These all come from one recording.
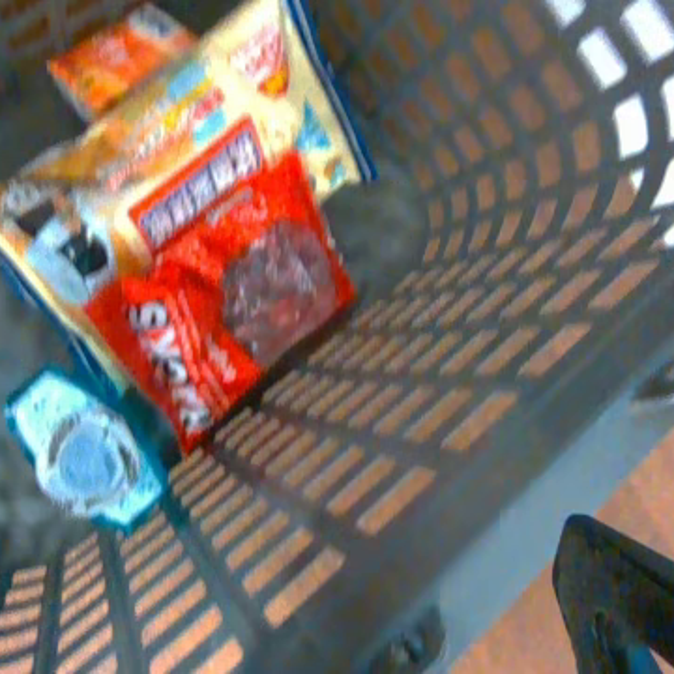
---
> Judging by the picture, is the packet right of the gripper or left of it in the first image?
left
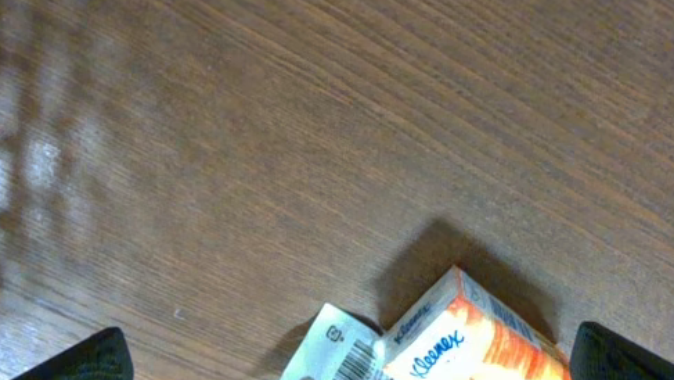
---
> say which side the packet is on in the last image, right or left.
right
